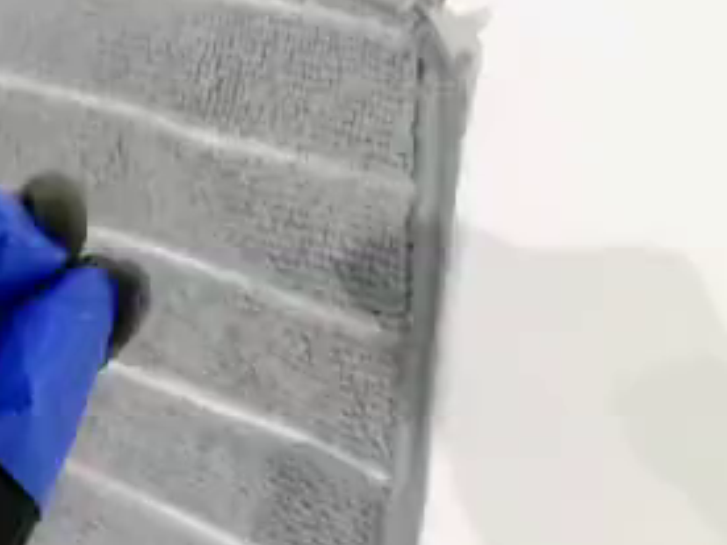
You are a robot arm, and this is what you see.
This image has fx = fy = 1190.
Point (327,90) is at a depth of 20 cm.
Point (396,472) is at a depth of 20 cm.
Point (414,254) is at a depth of 19 cm.
